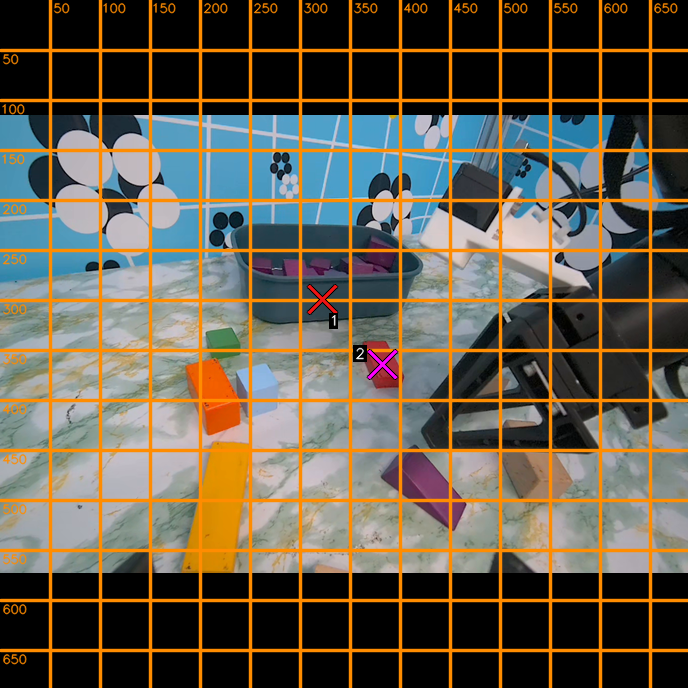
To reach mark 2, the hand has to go right.
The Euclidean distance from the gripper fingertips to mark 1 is 34.5 cm.
